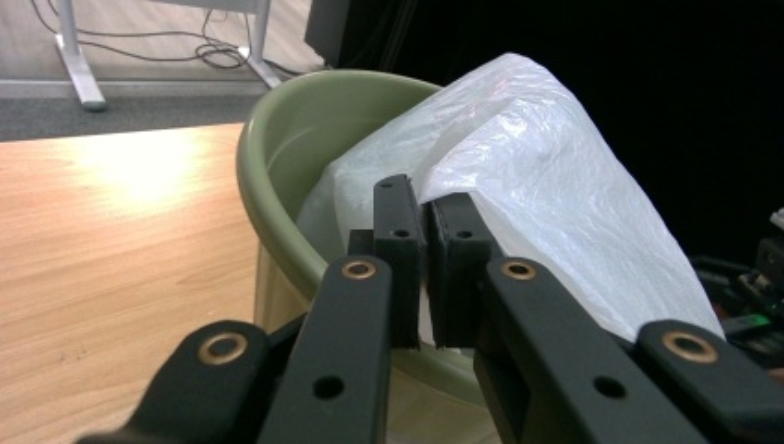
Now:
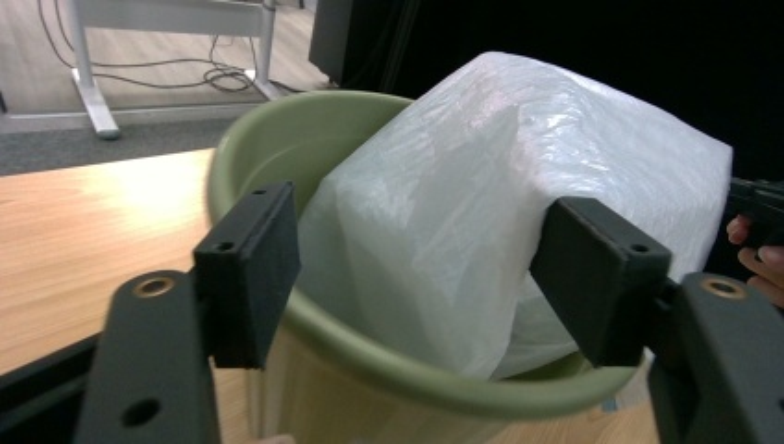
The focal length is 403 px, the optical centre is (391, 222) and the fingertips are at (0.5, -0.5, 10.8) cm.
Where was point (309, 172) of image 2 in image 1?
[318, 157]
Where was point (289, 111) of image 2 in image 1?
[314, 90]
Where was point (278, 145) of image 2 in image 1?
[300, 125]
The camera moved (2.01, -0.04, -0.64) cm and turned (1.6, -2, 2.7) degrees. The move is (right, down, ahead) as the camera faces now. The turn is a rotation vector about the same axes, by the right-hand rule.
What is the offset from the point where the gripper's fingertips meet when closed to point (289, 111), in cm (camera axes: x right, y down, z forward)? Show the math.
In image 1: (314, 90)
Lens distortion: small
Without the rotation = (314, 90) rotated by (-1.6, 2, -2.7) degrees = (323, 107)
Disparity in x = 323 - 289 = 34 px
Pixels from centre = 323 - 391 = -68 px
Depth = (focal length × move right - pixels from centre × move ahead) / disparity = (403 × 2.01 - (-68) × (-0.64)) / 34 = (810.03 - 43.52) / 34 = 766.51 / 34 = 22.5 cm
Right of the camera = (x - centre x) × depth / focal length = (289 - 391) × 22.5 / 403 = -5.7 cm
Down from the camera = (y - centre y) × depth / focal length = (111 - 222) × 22.5 / 403 = -6.2 cm
Offset = (right, down, depth) - fingertips = (-5.7, -6.2, 22.5) - (0.5, -0.5, 10.8) = (-6.2, -5.7, 11.7) cm
Between the fingers? no
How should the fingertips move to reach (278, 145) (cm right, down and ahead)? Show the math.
In image 1: (300, 125)
Lens distortion: small
Without the rotation = (300, 125) rotated by (-1.6, 2, -2.7) degrees = (311, 141)
Disparity in x = 311 - 278 = 33 px
Pixels from centre = 311 - 391 = -80 px
Depth = (focal length × move right - pixels from centre × move ahead) / disparity = (403 × 2.01 - (-80) × (-0.64)) / 33 = (810.03 - 51.2) / 33 = 758.83 / 33 = 23.0 cm
Right of the camera = (x - centre x) × depth / focal length = (278 - 391) × 23.0 / 403 = -6.4 cm
Down from the camera = (y - centre y) × depth / focal length = (145 - 222) × 23.0 / 403 = -4.4 cm
Offset = (right, down, depth) - fingertips = (-6.4, -4.4, 23.0) - (0.5, -0.5, 10.8) = (-6.9, -3.9, 12.2) cm
Between the fingers? no
